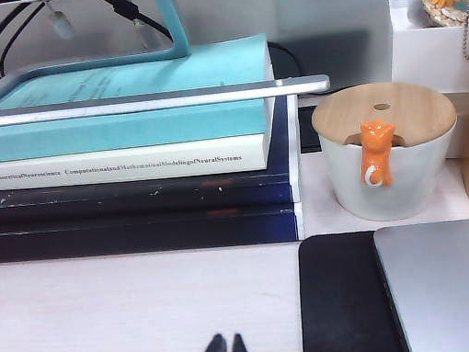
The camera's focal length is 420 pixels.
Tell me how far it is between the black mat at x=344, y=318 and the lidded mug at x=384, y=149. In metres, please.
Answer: about 0.110 m
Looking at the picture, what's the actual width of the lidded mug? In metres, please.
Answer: about 0.088 m
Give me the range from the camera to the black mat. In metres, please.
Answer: about 0.260 m
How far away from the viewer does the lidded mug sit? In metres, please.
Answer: about 0.272 m
